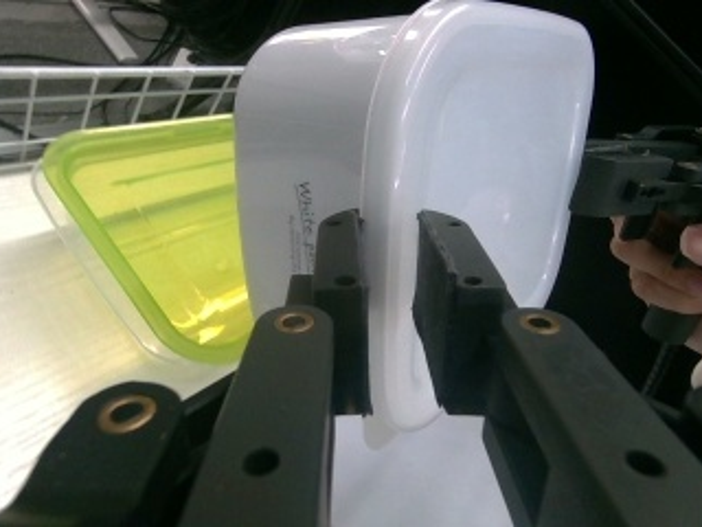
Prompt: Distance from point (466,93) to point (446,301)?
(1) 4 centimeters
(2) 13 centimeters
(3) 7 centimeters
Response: 3

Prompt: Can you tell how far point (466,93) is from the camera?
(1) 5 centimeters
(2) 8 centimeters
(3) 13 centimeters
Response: 3

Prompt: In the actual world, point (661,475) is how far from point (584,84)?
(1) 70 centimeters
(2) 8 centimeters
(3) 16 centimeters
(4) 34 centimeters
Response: 3

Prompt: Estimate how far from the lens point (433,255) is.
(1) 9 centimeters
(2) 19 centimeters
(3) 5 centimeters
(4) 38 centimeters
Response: 1

